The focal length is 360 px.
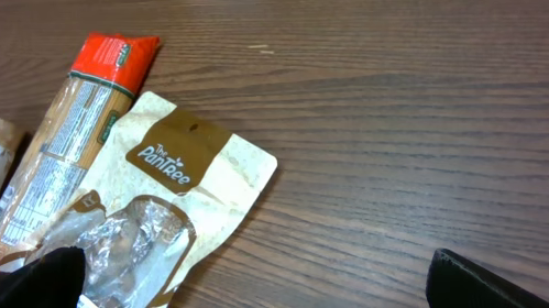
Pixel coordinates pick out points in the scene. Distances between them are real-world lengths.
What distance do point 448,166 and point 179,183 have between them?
0.195 m

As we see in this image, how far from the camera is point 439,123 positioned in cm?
26.6

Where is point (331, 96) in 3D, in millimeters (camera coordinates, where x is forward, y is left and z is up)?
(296, -47, 48)

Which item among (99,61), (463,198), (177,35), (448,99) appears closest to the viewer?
(463,198)

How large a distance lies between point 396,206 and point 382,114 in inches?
2.79

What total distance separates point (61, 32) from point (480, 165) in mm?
471

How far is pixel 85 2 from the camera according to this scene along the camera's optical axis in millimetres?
431

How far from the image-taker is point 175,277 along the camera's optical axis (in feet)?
0.836

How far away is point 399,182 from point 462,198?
0.040 metres

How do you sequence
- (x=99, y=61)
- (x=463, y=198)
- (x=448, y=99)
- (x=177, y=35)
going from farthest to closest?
(x=177, y=35) → (x=99, y=61) → (x=448, y=99) → (x=463, y=198)

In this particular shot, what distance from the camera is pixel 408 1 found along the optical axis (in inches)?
12.08

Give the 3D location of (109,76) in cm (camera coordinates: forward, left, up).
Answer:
(32.7, 15.7, 7.4)

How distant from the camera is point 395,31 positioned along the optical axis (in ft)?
0.987

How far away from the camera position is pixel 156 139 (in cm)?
29.2

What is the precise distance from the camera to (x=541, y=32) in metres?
0.268

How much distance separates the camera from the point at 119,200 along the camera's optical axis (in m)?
0.283

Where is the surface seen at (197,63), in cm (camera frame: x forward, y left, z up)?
(34.6, 7.7, 9.0)

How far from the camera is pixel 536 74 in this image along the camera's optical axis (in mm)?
259

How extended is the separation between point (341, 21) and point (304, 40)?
3.7 cm

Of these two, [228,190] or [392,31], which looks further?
[392,31]

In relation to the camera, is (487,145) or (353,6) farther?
(353,6)

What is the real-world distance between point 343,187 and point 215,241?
0.337 ft

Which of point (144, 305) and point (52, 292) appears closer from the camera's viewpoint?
point (52, 292)
